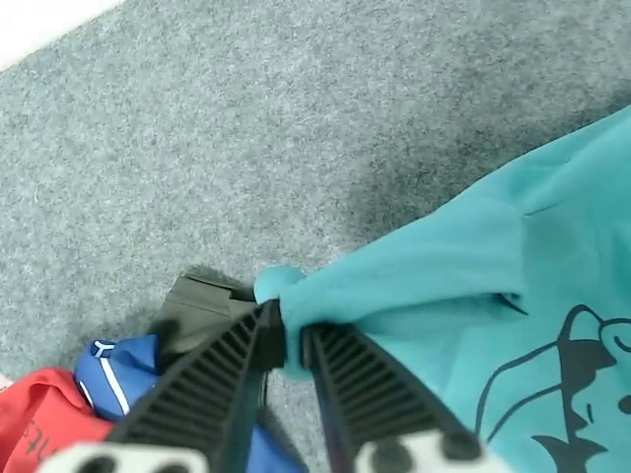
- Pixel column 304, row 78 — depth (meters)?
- The depth is 0.303 m.
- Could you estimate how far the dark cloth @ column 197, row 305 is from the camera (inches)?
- That's 11.5 in.
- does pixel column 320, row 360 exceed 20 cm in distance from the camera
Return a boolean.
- False
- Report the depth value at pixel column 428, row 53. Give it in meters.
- It's roughly 0.281 m from the lens.
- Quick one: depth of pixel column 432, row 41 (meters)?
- Close to 0.281 m.
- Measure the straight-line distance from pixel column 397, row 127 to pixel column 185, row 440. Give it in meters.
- Looks like 0.239 m.
